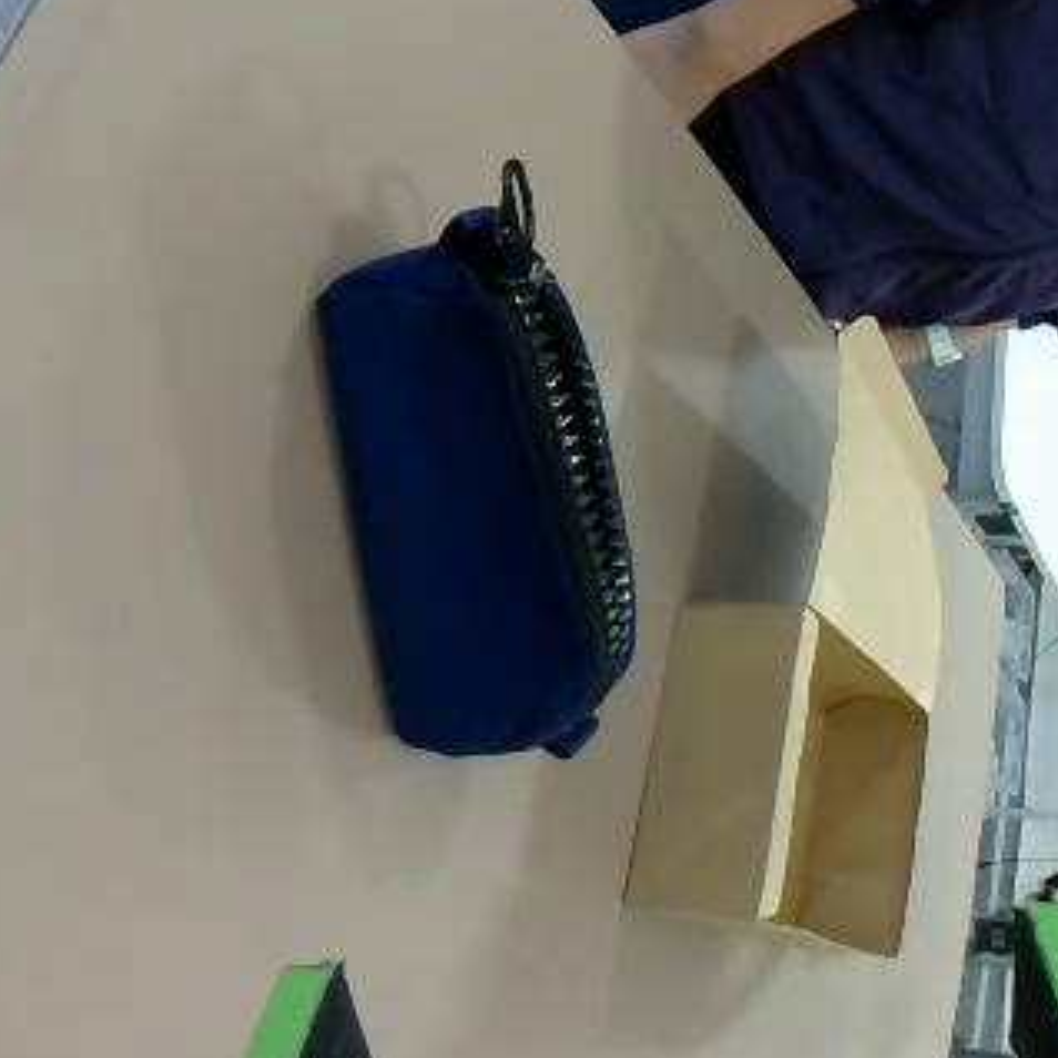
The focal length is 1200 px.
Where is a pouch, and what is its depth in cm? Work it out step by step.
Position in the image: (474, 504)
Edges: (433, 243), (531, 750)
Apparent size = √((531 − 433)² + (750 − 243)²) = 516 px
Real size ≈ 20.5 cm
Depth = focal length × real size ÷ apparent size = 1200 × 20.5 ÷ 516 = 47.7 cm
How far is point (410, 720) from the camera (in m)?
0.50
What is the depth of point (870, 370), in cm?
77.1
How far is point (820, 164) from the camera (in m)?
0.85
